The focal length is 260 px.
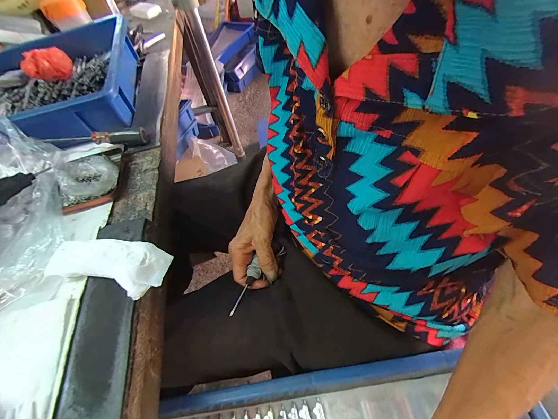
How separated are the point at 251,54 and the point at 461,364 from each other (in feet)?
6.200

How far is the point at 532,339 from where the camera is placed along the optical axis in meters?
0.202

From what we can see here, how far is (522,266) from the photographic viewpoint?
0.601 feet

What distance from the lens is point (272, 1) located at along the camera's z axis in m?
0.183

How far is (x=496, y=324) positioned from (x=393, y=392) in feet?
0.565

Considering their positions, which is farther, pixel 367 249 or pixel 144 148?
pixel 144 148

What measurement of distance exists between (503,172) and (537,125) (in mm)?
30

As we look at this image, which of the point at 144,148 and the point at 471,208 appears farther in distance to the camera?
the point at 144,148

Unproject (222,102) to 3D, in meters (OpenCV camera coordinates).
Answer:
(-0.209, -0.398, 0.983)

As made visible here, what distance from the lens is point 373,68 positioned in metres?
0.154

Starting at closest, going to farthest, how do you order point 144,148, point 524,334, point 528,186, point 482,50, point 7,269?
point 482,50 < point 528,186 < point 524,334 < point 7,269 < point 144,148

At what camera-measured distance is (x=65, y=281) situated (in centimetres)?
29.3

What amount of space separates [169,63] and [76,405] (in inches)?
23.31

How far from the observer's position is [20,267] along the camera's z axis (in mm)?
288

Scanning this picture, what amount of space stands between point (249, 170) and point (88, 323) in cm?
28.3

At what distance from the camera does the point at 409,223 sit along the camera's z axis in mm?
216

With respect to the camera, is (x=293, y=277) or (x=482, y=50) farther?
(x=293, y=277)

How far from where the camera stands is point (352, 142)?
0.214 m

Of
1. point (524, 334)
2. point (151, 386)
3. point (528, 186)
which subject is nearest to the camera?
point (528, 186)

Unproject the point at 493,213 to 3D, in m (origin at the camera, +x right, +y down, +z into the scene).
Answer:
(0.137, 0.003, 0.170)

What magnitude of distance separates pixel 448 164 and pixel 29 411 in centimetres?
37.3

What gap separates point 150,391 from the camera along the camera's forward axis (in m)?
0.249

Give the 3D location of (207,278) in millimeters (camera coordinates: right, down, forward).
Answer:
(-275, 264, 1013)
